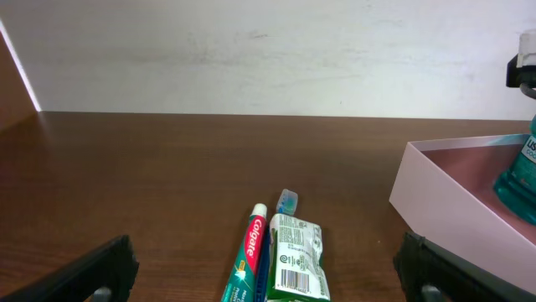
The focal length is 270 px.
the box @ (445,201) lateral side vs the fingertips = right
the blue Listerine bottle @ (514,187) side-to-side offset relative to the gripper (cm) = right 32.1
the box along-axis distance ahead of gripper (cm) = 14.4
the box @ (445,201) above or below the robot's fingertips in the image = above
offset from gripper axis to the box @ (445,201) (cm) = right 17.3, then down 8.7
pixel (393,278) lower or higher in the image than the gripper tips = lower
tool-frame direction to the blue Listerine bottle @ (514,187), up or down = down
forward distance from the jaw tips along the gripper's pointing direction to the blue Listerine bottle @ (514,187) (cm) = 22.5
